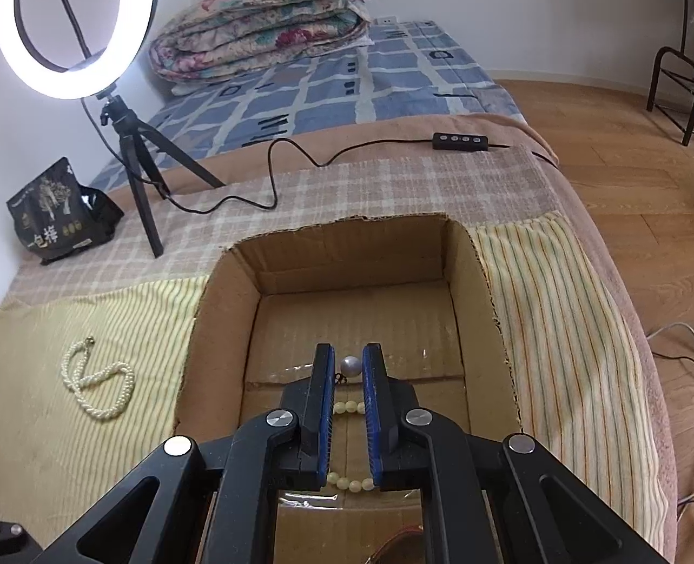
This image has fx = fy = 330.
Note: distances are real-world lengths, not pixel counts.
The distance of pixel 574,148 from pixel 75,240 is about 1.304 m.
Pixel 196,212 is at a depth of 0.388 m.
Of pixel 569,422 and pixel 475,45, the more remote from the camera is pixel 475,45.
Between pixel 574,148 and pixel 75,240, the one more in the foreground is pixel 75,240.
Relative to the camera, pixel 493,231 sits at a depth of 0.266 m.
Between pixel 196,212 and pixel 569,422, the distance is 0.439 m.
From where the picture was taken, pixel 596,364 is about 0.176 m away.
